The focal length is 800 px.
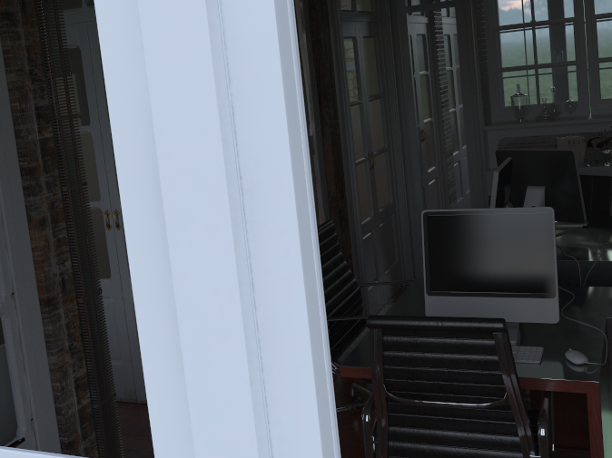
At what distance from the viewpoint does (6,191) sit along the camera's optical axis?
2516 mm

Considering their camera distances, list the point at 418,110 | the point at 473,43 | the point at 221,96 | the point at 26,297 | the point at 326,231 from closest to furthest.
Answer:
the point at 221,96, the point at 26,297, the point at 326,231, the point at 473,43, the point at 418,110

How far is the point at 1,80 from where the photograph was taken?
2.49m

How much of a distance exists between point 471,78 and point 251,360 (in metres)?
5.66

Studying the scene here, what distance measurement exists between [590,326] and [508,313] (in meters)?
0.34

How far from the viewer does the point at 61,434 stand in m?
2.78

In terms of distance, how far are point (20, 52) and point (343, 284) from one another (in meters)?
2.05

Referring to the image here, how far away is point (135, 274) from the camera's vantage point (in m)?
0.78

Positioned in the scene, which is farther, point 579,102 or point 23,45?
point 579,102

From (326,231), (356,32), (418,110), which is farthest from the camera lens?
(418,110)

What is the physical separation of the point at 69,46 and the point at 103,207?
91 centimetres

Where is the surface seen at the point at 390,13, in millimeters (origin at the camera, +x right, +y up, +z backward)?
(666, 1692, -6232)

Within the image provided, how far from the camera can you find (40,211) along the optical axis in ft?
8.68

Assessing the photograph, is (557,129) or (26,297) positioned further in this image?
(557,129)

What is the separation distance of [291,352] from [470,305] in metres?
2.43

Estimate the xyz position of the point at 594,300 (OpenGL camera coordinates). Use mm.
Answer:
(1179, -290, -3401)

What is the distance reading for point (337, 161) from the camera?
16.5ft

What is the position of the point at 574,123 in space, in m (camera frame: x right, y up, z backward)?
(2.01, 0.80, -6.12)

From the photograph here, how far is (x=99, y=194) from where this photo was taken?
4472 millimetres

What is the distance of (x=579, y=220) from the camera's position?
447 centimetres

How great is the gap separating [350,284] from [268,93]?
3.46 m

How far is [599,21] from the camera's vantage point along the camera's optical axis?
19.8 feet

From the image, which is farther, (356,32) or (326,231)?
(356,32)
